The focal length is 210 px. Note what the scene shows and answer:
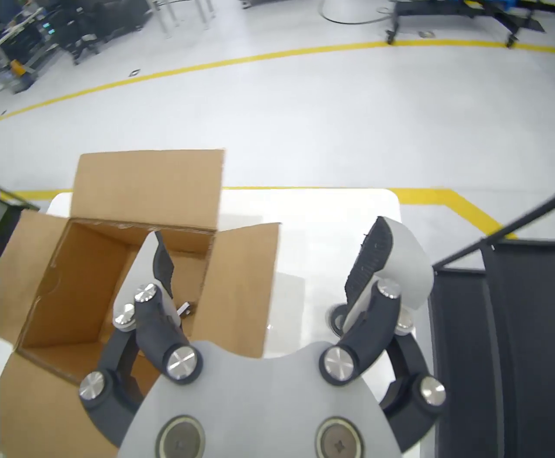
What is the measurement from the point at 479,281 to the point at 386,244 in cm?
109.4

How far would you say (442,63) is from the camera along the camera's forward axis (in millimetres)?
1418

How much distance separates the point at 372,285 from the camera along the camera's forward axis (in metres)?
0.075

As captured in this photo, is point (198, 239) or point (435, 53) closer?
point (198, 239)

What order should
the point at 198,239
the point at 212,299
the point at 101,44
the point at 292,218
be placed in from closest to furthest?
1. the point at 212,299
2. the point at 198,239
3. the point at 292,218
4. the point at 101,44

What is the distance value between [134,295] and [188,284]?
384 millimetres

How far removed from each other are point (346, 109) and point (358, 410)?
1.621m

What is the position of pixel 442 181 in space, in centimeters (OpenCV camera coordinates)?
(91.4, -20.5, 103.9)

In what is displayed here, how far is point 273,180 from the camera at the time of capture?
122.4cm

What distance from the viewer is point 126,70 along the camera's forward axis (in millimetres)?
2136

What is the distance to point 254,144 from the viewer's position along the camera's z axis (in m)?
1.375

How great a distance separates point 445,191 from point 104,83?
3203mm

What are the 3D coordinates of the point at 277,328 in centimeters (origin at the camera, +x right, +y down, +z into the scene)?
(1.3, 19.9, 37.6)

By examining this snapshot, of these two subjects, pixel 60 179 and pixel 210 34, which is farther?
pixel 210 34

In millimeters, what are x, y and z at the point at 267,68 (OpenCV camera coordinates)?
(-22, -1294, 1718)

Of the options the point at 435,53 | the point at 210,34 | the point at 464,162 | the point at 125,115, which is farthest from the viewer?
the point at 210,34

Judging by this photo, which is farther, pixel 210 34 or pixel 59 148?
pixel 210 34

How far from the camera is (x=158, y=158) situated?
1.055ft

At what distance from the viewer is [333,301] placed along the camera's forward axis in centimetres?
37.6

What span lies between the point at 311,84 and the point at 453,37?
1362 mm

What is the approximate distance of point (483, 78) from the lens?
128.8 cm

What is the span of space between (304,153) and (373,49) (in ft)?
4.075

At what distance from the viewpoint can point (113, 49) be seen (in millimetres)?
2460
